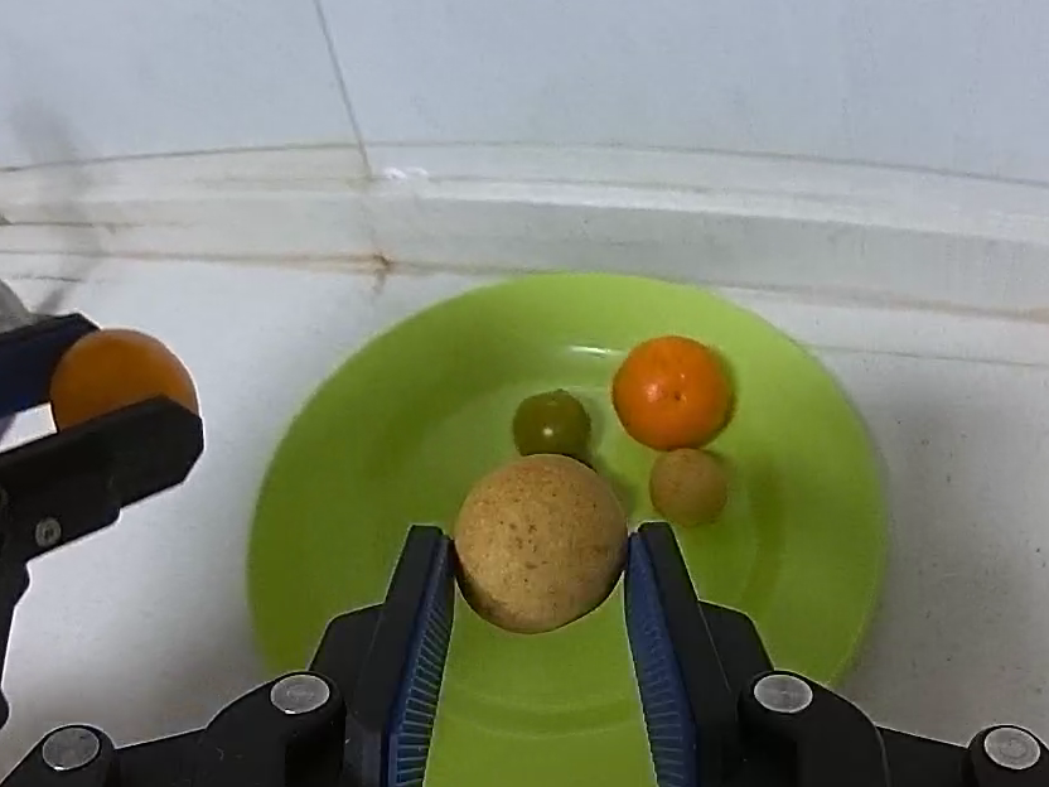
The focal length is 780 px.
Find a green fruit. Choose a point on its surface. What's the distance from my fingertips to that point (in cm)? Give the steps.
Where the fingertips would meet: at (544, 552), depth ~ 12.9 cm
Green fruit: at (551, 424), depth ~ 26.7 cm
Ahead = object depth - fingertip depth = 26.7 - 12.9 = 13.8 cm
Right of the fingertips ~ 0.4 cm
Down from the fingertips ~ -0.7 cm
Distance = sqrt(ahead**2 + right**2 + down**2) = sqrt(13.8**2 + 0.4**2 + (-0.7)**2) = 13.8 cm
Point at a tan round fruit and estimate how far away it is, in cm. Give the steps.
Position in the image: (537, 526)
Edges: (458, 555), (625, 530)
Span in the image = sqrt((625 - 458)**2 + (555 - 530)**2) = 169 px
Actual span ~ 2.5 cm
Depth = focal length * actual span / span in the image = 780 * 2.5 / 169 = 11.5 cm
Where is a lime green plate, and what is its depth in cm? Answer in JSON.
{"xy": [537, 725], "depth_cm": 21.1}
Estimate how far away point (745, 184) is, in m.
0.307
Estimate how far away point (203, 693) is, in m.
0.236
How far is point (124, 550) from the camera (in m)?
0.281
